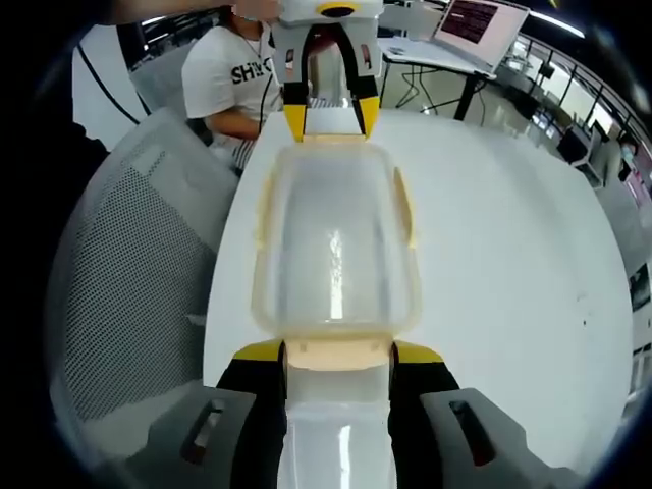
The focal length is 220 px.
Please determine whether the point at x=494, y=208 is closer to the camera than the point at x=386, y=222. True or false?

False.

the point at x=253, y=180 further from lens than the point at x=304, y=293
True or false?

True.

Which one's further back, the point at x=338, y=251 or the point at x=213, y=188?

The point at x=213, y=188.

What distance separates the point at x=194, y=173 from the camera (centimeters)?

23.3 cm.

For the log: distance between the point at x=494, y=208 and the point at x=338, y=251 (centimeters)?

26.4 cm.

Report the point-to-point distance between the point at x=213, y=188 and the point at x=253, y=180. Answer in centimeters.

6.1 cm.

